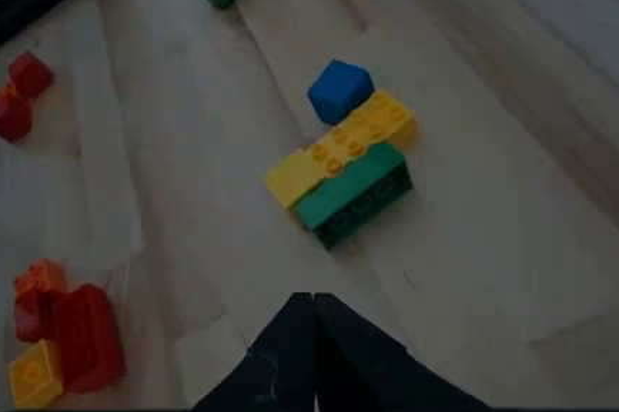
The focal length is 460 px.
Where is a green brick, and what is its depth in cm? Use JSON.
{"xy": [350, 198], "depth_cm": 25.0}
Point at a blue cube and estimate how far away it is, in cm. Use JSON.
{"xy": [341, 89], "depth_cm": 28.8}
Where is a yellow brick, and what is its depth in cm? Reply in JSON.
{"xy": [36, 385], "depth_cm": 29.7}
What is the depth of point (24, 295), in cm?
32.3
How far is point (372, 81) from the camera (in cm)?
29.3
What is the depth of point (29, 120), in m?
0.473
